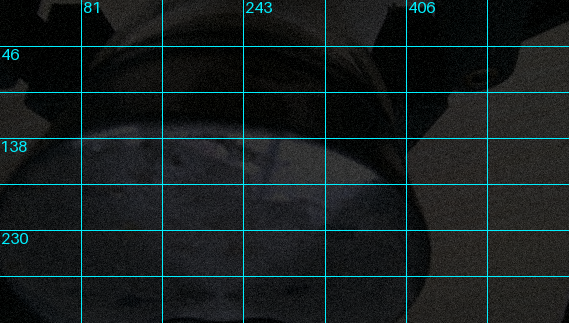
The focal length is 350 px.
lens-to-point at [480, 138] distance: 0.199 m
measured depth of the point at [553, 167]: 0.214 m
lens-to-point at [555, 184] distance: 0.225 m
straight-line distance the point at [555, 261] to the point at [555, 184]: 0.102 m
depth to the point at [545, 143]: 0.202 m
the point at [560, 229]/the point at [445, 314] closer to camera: the point at [560, 229]
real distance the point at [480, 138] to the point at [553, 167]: 0.060 m
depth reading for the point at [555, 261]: 0.285 m
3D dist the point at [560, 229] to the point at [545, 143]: 0.098 m
